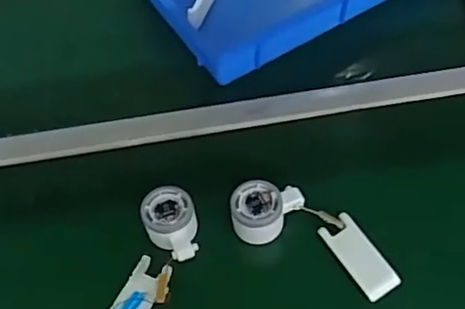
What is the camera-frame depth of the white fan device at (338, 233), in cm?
66.6
